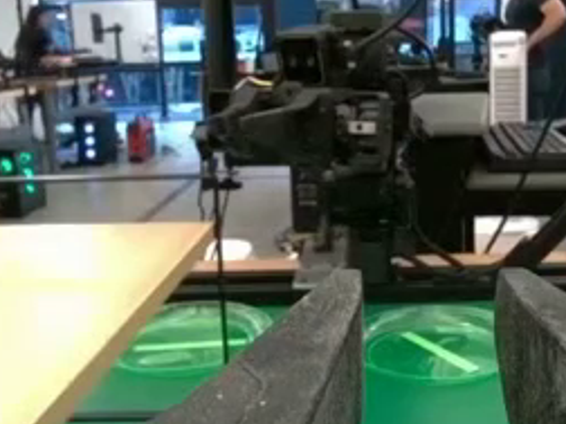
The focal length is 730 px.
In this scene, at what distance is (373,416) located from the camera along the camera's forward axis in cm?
52.2

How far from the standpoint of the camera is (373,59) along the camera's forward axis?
0.64 m

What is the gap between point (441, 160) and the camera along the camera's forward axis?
41.76 inches

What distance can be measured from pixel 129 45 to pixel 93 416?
5.15 meters

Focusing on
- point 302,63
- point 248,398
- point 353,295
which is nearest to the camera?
point 248,398

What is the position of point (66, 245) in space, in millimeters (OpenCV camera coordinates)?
(-134, 21, 477)

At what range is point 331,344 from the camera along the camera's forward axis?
79 mm

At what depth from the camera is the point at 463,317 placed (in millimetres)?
683

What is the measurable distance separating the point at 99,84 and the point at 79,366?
212.25 inches

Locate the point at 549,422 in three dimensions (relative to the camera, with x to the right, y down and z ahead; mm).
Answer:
(31, 25, 82)

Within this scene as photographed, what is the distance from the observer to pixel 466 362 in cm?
59.2

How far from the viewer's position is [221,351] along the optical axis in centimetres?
65.4

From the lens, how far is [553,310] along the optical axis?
86 mm

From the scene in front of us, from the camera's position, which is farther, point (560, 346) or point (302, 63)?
point (302, 63)

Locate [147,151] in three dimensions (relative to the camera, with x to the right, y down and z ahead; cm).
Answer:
(-96.7, -44.7, 543.0)

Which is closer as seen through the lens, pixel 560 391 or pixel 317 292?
pixel 560 391

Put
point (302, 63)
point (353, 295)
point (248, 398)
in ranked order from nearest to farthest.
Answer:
point (248, 398), point (353, 295), point (302, 63)

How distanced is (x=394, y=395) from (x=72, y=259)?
25.7 cm

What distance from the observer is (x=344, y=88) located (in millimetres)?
613

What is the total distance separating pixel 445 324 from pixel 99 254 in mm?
354

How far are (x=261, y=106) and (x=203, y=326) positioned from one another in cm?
23.0

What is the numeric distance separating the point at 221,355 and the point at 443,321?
0.21 meters

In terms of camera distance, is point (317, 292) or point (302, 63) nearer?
point (317, 292)
